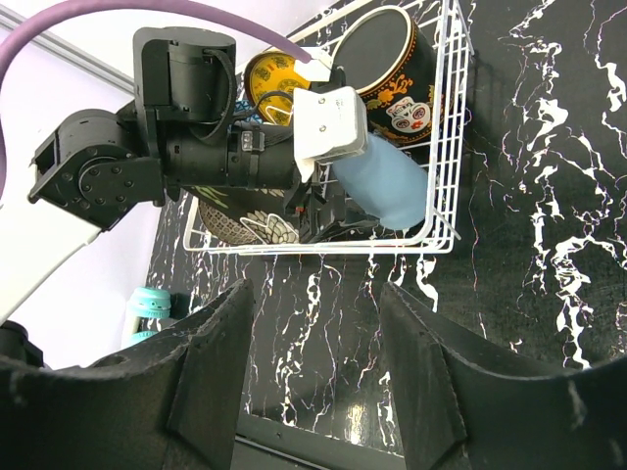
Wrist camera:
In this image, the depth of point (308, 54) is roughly 26 centimeters.
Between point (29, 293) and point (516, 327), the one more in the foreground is point (29, 293).
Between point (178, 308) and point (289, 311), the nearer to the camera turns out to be point (289, 311).
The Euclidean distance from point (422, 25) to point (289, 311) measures 45 centimeters.
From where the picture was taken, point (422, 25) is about 53 centimeters away.
